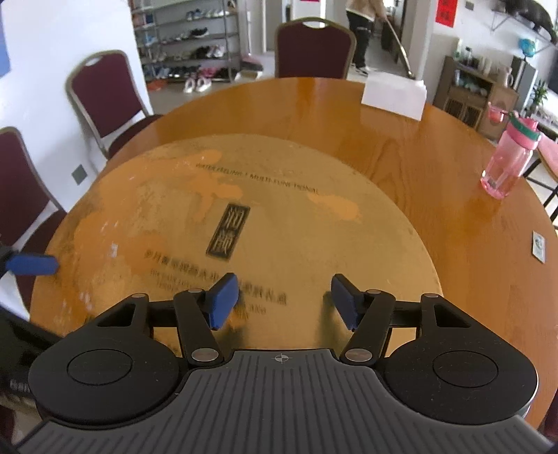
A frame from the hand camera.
> In this picture, how far from the camera is the wooden cabinet at (470, 97)?
[A] 84 centimeters
[B] 180 centimeters
[B]
> Need depth of the shoe rack at (188, 38) from the camera.
[A] 356 centimeters
[B] 230 centimeters
[B]
> Work out how far pixel (266, 316) is from the camera's viewpoint.
[A] 16 centimeters
[B] 27 centimeters
[A]
> I want to know how far pixel (139, 273) is from the camera.
[A] 115 centimeters
[B] 32 centimeters
[C] 17 centimeters
[D] 61 centimeters
[C]
